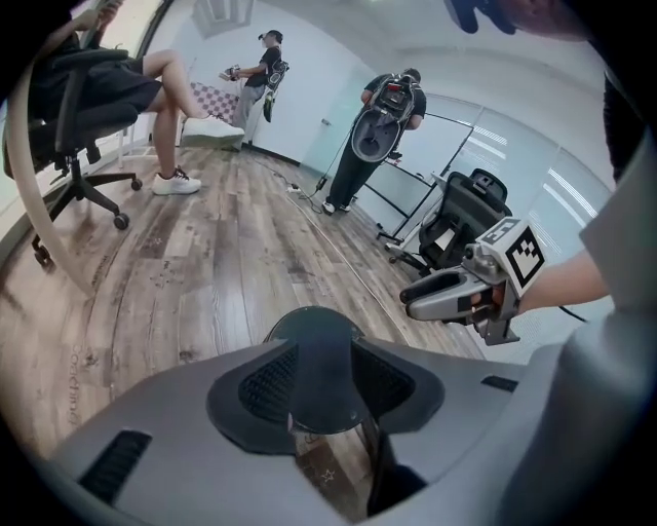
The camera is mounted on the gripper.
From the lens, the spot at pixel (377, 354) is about 69 mm away.
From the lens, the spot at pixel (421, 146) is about 1449 mm away.
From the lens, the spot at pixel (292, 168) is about 2447 mm away.
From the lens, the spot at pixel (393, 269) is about 1340 mm away.
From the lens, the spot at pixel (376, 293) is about 905 mm away.
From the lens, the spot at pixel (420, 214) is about 1597 mm away.
